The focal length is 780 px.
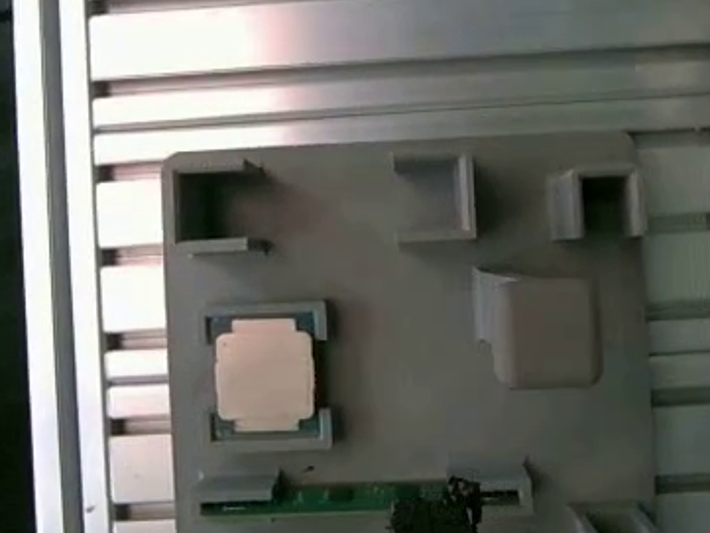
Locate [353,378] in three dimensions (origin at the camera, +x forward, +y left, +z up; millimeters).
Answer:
(359, 1, -51)

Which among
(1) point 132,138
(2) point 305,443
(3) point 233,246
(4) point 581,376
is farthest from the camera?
(1) point 132,138

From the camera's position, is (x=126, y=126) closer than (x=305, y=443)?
No

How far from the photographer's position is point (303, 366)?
0.34 metres

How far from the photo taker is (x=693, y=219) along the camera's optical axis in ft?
1.16

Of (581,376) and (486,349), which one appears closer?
(581,376)

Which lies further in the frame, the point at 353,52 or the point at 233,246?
the point at 353,52

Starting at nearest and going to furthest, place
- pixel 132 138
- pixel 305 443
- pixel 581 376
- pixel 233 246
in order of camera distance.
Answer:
pixel 581 376 → pixel 233 246 → pixel 305 443 → pixel 132 138

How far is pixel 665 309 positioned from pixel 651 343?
1.7 centimetres

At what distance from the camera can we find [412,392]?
357 millimetres

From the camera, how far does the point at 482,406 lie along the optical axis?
35.6 cm

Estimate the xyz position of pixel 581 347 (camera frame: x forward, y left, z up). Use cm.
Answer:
(21.4, -6.2, -2.2)

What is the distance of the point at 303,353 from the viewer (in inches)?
13.57

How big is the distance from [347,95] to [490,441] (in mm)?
172

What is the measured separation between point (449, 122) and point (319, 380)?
133 millimetres

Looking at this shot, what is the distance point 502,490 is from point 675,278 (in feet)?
0.41

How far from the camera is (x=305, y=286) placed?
14.14 inches

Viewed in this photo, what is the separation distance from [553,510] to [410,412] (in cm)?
7.9

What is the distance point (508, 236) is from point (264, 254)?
111 millimetres

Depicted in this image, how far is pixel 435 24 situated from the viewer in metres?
0.36

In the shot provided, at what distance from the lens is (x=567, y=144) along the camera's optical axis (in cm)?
35.0

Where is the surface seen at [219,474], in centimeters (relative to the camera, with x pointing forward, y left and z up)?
(36.2, 6.1, -9.4)

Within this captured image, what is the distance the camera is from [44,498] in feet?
1.23
